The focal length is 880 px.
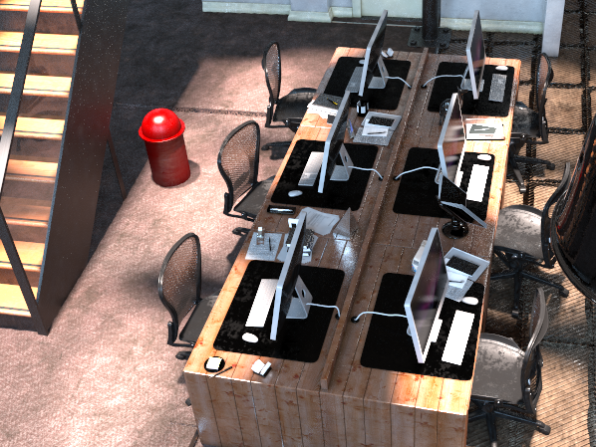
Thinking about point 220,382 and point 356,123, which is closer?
point 220,382

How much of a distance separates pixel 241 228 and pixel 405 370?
2611 millimetres

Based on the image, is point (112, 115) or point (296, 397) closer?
point (296, 397)

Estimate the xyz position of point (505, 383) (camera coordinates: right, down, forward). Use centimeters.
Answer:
(131, 101, 553)

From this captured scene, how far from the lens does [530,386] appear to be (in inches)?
214

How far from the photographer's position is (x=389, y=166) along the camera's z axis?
677cm

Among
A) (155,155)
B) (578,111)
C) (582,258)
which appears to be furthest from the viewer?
(578,111)

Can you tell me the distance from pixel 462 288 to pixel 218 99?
14.2 ft

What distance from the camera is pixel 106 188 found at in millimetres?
8229

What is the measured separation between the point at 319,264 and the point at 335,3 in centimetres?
523

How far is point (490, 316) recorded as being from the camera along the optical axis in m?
6.62

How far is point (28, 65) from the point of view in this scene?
6.24 metres

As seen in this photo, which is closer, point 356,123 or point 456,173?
point 456,173

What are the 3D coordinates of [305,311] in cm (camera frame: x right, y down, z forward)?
(5, 56, 567)

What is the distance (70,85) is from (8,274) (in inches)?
60.5

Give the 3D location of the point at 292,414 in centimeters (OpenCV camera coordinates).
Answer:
(-3, 118, 546)

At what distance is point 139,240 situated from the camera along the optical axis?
7629 millimetres

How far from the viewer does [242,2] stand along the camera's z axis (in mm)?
10745

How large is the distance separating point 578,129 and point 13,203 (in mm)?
5185

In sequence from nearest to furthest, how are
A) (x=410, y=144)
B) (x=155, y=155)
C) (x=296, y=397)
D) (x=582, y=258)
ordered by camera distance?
(x=582, y=258) < (x=296, y=397) < (x=410, y=144) < (x=155, y=155)

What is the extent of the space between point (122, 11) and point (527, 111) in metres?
3.66

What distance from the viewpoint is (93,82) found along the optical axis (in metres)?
7.26

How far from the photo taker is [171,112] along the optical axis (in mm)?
7901
